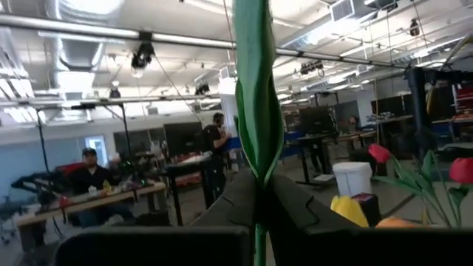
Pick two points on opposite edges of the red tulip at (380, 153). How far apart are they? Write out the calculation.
Real size ≈ 4.9 cm
Opposite edges: (371, 144), (387, 160)
Apparent size = √((387 − 371)² + (160 − 144)²) = 23 px
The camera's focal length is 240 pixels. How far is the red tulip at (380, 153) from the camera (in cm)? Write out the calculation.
Depth = focal length × real size / apparent size = 240 × 4.9 / 23 = 51.1 cm
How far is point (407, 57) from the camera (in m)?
5.09
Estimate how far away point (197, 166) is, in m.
3.21
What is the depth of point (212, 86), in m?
5.53
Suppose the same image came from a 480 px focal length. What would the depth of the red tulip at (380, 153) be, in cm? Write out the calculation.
Depth = focal length × real size / apparent size = 480 × 4.9 / 23 = 102.3 cm
